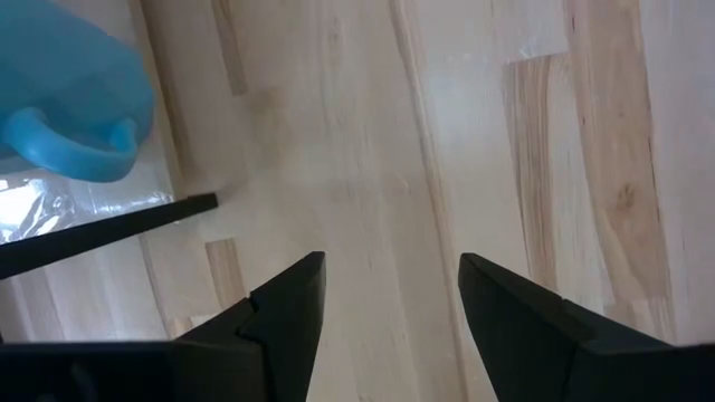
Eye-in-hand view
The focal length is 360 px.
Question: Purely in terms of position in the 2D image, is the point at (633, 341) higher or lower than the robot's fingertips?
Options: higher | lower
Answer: lower

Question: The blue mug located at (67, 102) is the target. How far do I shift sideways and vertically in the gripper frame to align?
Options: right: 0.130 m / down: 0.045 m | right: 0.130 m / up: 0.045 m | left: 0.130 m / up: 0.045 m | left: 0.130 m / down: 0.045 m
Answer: left: 0.130 m / up: 0.045 m

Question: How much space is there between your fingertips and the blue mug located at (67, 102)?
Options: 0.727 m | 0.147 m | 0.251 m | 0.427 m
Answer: 0.147 m

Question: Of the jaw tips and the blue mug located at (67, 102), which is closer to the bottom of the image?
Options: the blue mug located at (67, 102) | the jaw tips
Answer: the jaw tips

